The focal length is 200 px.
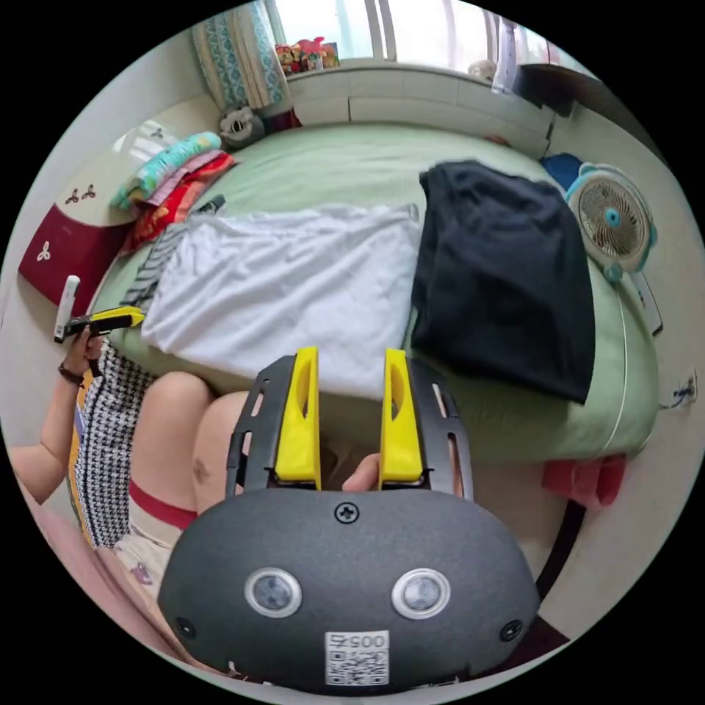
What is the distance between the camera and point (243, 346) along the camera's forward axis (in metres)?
0.27

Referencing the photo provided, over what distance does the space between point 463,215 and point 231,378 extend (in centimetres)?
36.6

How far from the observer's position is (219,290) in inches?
12.64

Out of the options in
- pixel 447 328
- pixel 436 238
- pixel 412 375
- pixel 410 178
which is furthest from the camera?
pixel 410 178

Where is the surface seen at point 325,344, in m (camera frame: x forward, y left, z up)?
(0.255, 0.036, 0.016)

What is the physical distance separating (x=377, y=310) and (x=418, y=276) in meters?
0.08

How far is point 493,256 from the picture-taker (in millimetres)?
143

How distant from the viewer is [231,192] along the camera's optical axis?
0.47 meters

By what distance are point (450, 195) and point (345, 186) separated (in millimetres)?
315

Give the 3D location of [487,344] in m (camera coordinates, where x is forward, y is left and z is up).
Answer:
(0.132, -0.098, 0.010)

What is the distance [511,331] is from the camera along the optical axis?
0.14 metres

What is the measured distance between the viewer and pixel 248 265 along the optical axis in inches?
12.96

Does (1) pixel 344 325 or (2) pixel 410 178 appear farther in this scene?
(2) pixel 410 178

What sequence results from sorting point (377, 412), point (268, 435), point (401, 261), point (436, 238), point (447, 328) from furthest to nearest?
point (401, 261) → point (377, 412) → point (436, 238) → point (447, 328) → point (268, 435)

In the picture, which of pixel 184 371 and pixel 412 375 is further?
pixel 184 371

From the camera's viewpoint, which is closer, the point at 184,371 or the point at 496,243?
the point at 496,243

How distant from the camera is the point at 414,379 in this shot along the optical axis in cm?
9.2

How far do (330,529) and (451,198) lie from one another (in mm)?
290

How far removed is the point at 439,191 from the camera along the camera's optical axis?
18.8cm

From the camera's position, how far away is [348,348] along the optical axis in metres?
0.25

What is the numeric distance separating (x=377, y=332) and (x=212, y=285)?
0.33 meters

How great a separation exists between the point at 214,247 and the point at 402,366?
0.48 meters

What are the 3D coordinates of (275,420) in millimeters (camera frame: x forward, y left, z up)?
(74, 31, -24)
